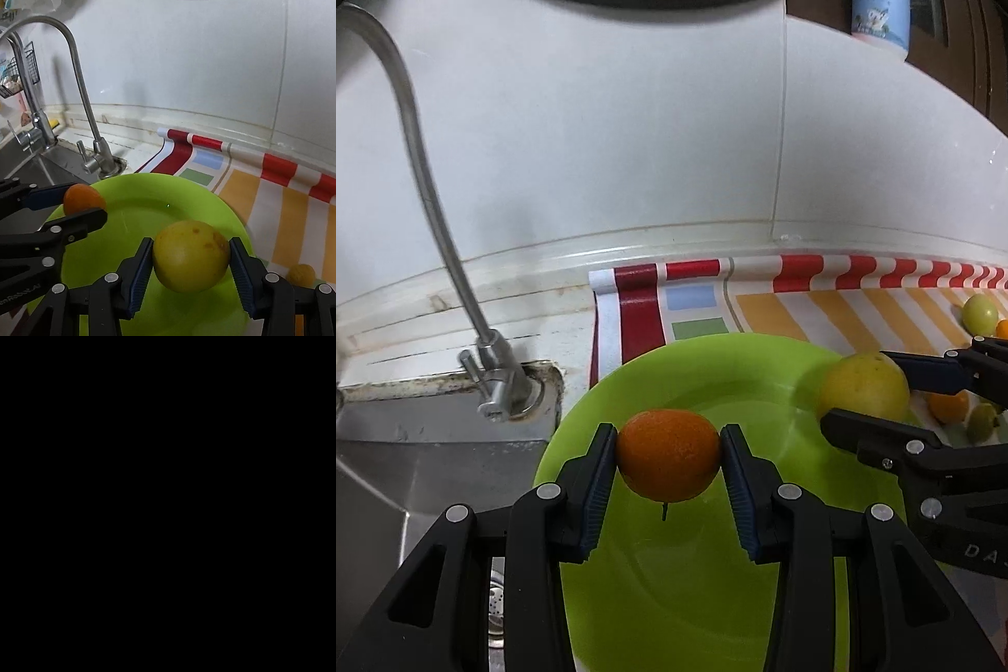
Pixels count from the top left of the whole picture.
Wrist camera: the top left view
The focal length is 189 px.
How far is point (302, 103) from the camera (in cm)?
16.7
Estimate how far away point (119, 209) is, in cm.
19.7
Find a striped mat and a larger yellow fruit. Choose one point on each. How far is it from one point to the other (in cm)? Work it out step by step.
Striped mat: pixel (311, 219), depth ≈ 18.6 cm
Larger yellow fruit: pixel (191, 256), depth ≈ 9.1 cm
Difference in the image plane ≈ 13.9 cm
Depth difference = 18.6 - 9.1 = 9.5 cm
Straight-line distance = √(difference in the image plane² + depth difference²) = √(13.9² + 9.5²) = 16.8 cm
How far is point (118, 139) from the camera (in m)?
0.33
